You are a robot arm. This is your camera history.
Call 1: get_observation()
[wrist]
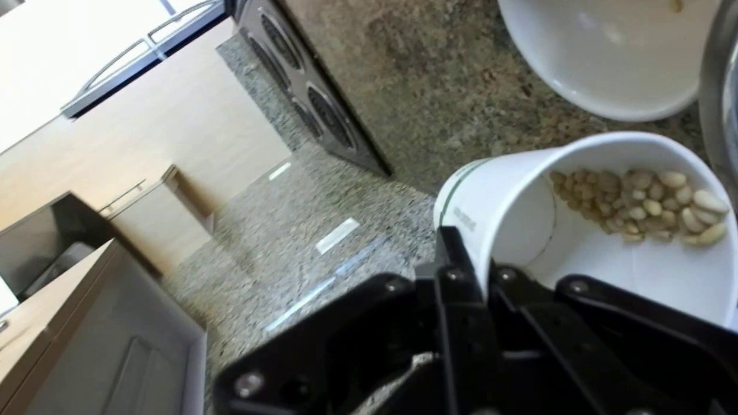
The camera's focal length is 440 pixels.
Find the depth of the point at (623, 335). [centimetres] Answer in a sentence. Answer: I'd say 10.8 centimetres.
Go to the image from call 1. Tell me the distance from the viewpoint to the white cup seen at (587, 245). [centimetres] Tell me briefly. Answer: 20.6 centimetres from the camera.
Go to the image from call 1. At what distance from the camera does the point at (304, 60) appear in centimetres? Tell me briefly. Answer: Somewhere near 106.1 centimetres.
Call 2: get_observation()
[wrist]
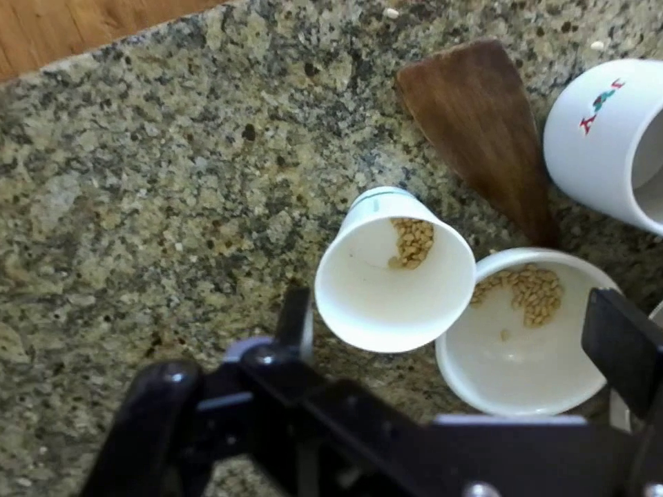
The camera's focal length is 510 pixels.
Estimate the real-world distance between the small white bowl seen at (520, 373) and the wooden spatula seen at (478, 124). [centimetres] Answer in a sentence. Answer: I'd say 20.0 centimetres.
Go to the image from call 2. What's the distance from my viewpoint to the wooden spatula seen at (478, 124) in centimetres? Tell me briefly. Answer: 34.7 centimetres or so.
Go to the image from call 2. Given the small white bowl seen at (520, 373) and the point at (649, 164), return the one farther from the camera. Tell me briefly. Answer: The small white bowl seen at (520, 373).
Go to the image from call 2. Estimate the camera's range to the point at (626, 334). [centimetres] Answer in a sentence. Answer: I'd estimate 13.3 centimetres.
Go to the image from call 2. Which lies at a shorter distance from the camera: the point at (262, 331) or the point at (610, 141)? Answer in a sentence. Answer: That would be the point at (610, 141).
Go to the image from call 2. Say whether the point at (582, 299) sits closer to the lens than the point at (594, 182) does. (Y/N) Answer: N.
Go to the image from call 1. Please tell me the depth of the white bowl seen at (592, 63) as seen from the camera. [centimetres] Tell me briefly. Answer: Estimated at 26.0 centimetres.
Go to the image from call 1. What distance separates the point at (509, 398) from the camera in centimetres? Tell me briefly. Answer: 7.4 centimetres.
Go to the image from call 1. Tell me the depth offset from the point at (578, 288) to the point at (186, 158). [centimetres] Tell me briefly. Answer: 224.7 centimetres.
